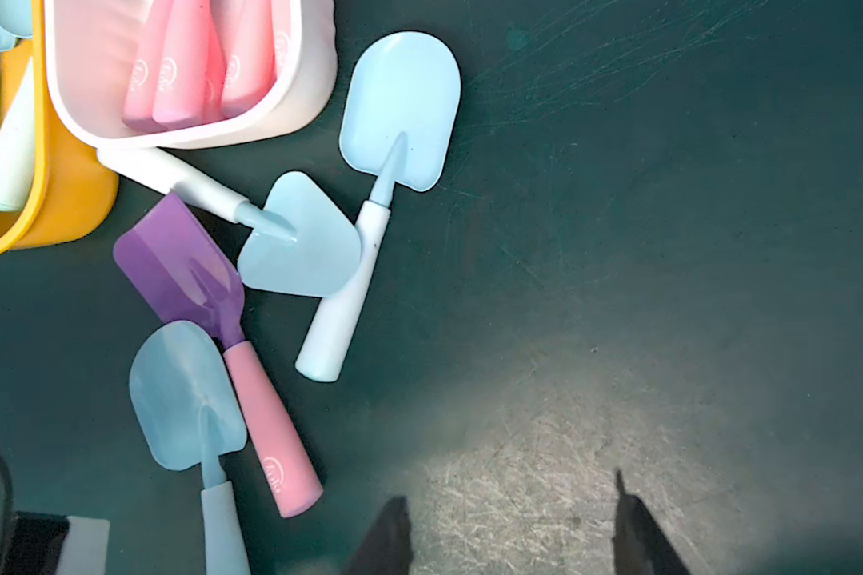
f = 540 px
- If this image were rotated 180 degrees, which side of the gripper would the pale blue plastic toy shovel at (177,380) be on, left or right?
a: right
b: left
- a
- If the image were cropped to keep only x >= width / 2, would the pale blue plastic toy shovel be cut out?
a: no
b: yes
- b
